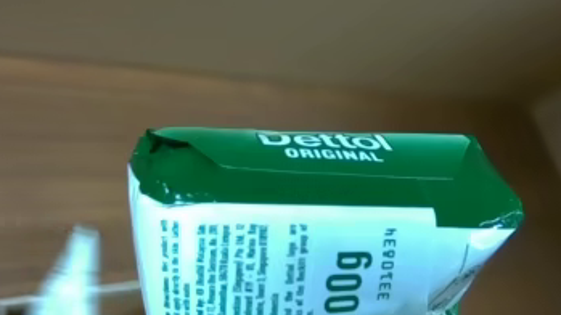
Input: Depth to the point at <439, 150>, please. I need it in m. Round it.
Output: Depth: 0.08 metres.
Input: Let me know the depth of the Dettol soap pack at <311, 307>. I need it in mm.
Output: Somewhere near 66 millimetres.
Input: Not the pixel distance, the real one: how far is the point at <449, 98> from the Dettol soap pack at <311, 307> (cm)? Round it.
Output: Straight line: 83 centimetres.
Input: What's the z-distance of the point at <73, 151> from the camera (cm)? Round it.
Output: 51 centimetres.
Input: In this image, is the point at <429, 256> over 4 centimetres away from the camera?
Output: yep
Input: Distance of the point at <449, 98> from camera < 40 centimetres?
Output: nope
